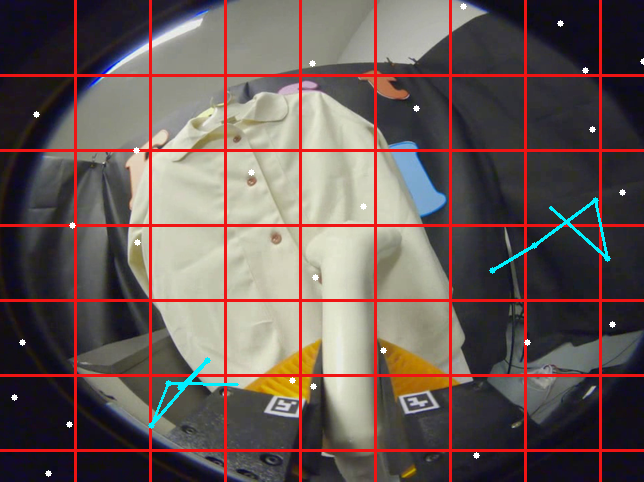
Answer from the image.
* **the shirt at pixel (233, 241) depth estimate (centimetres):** 27.3
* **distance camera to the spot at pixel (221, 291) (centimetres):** 25.5
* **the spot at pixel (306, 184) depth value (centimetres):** 29.3
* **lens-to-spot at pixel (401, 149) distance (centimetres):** 65.2
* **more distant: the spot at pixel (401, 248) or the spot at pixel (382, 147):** spot at pixel (382, 147)
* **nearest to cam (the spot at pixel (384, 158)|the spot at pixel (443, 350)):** spot at pixel (443, 350)
